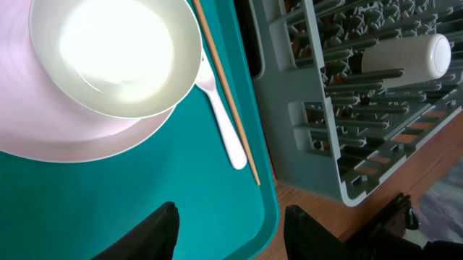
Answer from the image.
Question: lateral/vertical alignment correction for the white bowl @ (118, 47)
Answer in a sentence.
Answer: Before approaching the white bowl @ (118, 47), the arm must first move 4.1 inches left and 1.8 inches up.

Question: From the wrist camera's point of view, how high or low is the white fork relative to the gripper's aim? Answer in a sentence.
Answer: Measured in the wrist cam image, the white fork's vertical distance from the end effector's aim line is 0.4 inches up.

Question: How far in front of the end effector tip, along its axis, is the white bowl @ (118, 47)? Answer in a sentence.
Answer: The approach depth from the fingertips to the white bowl @ (118, 47) is about 6.2 inches.

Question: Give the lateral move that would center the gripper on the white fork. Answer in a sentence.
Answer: The sideways correction needed to align the end effector with the white fork is 1.1 inches left.

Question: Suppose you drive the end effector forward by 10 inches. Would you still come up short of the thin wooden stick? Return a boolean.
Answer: false

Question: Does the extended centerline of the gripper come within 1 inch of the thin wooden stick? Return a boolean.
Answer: false

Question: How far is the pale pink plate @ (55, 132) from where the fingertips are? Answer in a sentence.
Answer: Distance from the claw tips to the pale pink plate is estimated at 7.2 inches.

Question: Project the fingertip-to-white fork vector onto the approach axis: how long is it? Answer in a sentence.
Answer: The forward distance from the fingertips along the tool axis to the white fork is 7.4 inches.

